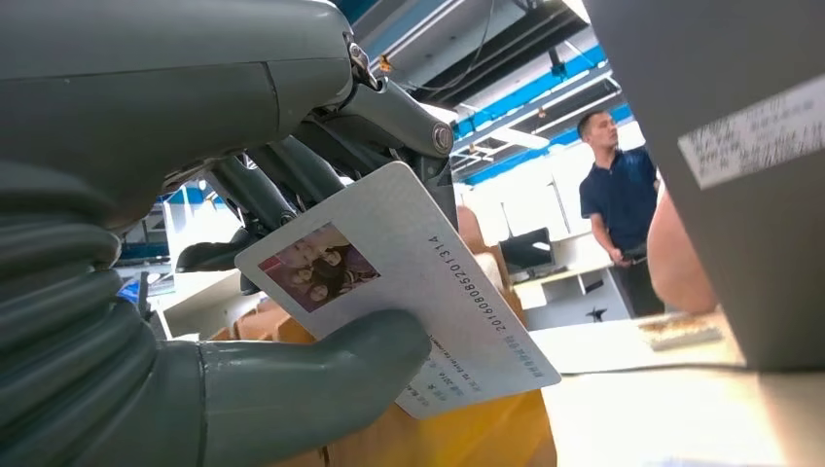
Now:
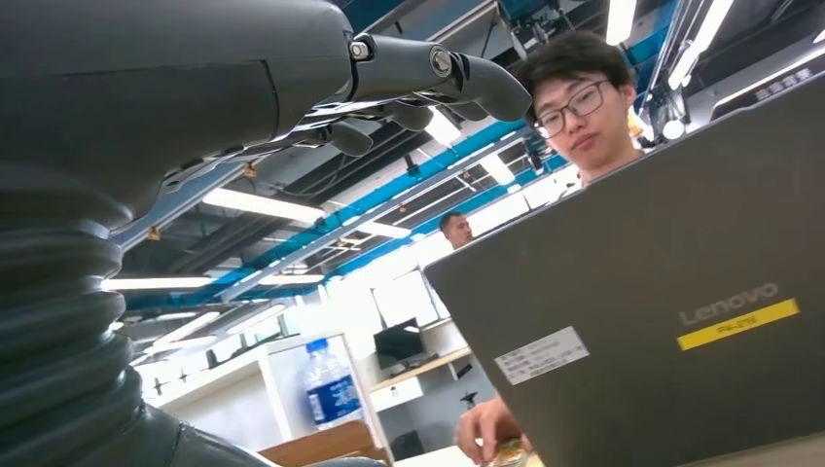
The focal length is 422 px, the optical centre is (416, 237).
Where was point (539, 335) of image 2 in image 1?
[774, 89]
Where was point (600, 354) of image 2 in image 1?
out of view
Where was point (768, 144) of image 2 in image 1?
out of view
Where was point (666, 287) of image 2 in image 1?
out of view
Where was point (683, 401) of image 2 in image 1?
out of view
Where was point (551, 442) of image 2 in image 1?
[752, 286]
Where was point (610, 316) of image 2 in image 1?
out of view
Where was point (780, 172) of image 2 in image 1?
out of view
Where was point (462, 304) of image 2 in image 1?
[634, 39]
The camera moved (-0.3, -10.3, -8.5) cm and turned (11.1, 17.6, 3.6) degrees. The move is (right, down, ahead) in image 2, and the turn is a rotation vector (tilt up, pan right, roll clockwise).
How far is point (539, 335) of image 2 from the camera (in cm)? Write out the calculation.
In image 1: (774, 89)
Lens distortion: small
With the camera's turn undone = (774, 89) rotated by (-11.1, -17.6, -3.6) degrees = (577, 179)
Shift in y = 179 - 335 = -156 px
Pixels from centre = 179 - 237 = -58 px
Depth = (focal length * move down - pixels from centre * move ahead) / shift = (422 * (-10.3) - (-58) * (-8.5)) / (-156) = (-4346.6 - 493) / (-156) = -4839.6 / (-156) = 31.0 cm
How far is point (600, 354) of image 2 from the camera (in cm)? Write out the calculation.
In image 1: out of view, so can't triangulate
Estimated depth: about 30.4 cm
